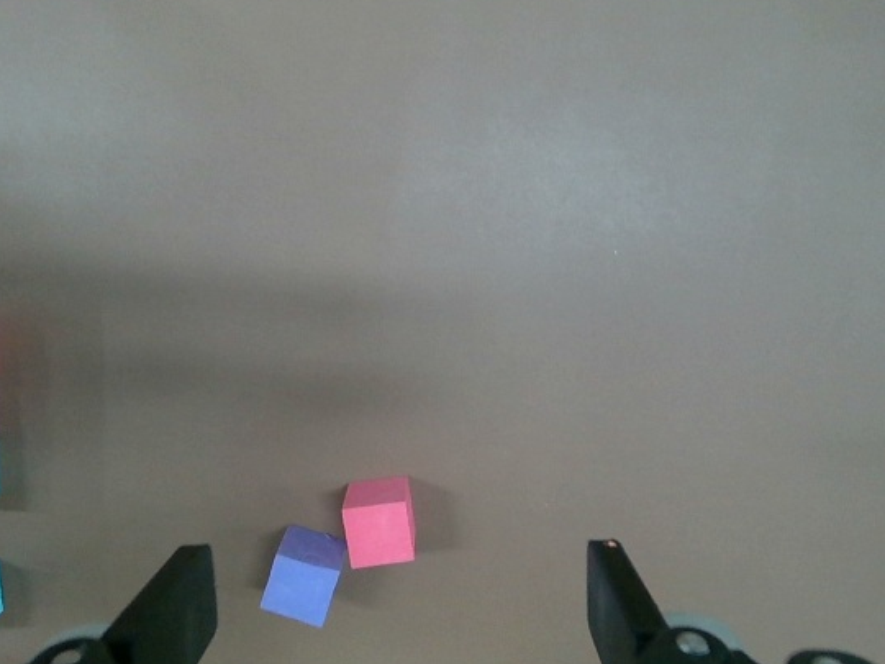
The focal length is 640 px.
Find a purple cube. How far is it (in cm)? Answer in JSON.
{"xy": [304, 577], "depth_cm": 58.4}
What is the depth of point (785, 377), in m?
0.613
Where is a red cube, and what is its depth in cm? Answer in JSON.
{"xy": [381, 520], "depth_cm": 57.4}
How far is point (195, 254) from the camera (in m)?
0.600
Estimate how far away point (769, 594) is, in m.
0.646
